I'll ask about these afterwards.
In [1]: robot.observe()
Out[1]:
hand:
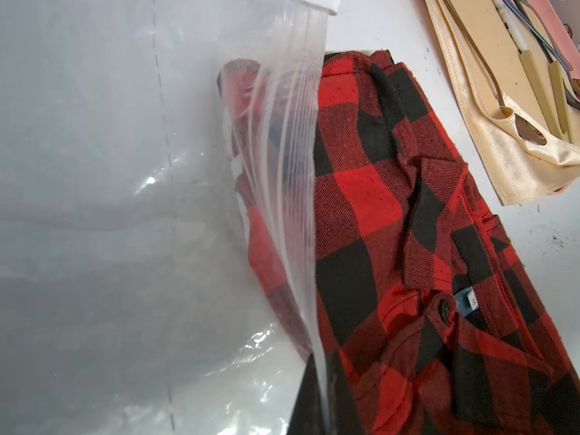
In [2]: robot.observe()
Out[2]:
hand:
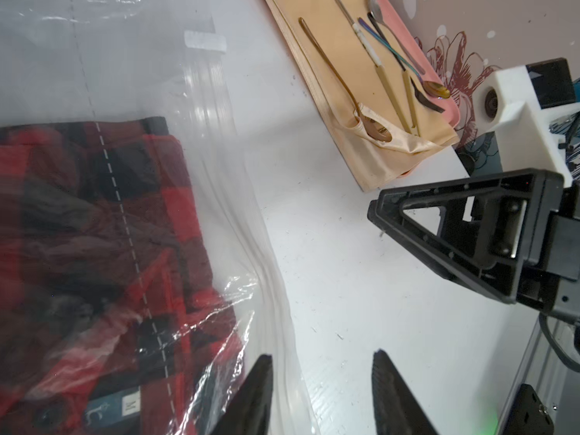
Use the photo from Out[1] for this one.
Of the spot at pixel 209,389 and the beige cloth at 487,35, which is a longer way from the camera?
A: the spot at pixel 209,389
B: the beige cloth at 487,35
B
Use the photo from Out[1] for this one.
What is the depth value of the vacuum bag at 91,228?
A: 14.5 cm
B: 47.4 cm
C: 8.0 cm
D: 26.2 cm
A
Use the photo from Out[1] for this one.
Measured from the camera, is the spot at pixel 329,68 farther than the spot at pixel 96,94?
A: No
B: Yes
B
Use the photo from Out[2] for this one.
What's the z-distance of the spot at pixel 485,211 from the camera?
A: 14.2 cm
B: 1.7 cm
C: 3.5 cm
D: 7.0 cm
A
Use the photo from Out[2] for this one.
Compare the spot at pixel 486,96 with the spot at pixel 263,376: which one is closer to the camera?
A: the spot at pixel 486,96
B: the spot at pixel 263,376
B
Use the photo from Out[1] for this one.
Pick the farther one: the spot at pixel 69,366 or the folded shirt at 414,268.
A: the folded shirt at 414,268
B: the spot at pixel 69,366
A
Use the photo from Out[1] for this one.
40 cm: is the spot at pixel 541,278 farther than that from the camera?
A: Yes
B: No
B
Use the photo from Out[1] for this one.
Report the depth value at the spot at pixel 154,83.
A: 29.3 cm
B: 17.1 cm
B
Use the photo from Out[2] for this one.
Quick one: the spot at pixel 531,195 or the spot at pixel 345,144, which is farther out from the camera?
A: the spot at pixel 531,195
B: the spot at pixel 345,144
B
